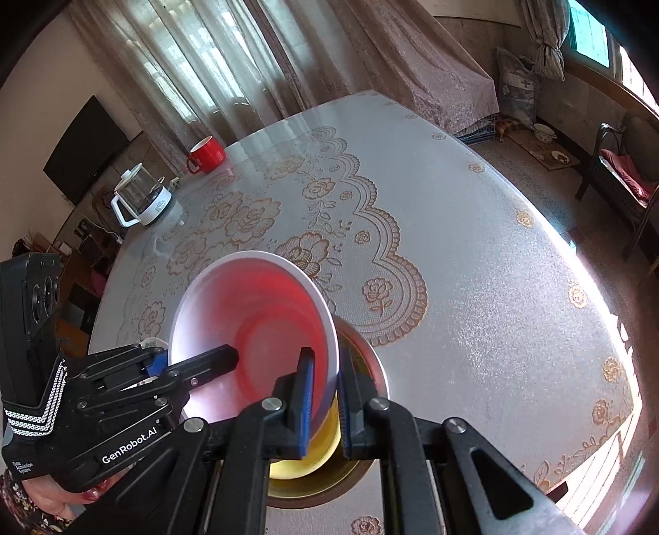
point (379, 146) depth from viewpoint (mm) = 412
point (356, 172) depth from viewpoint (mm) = 387
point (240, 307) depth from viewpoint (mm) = 162
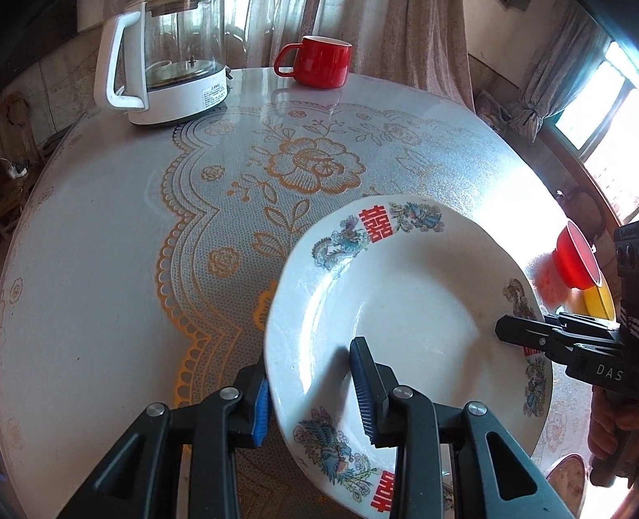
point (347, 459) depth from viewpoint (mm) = 77
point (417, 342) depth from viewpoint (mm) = 139
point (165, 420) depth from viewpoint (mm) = 56
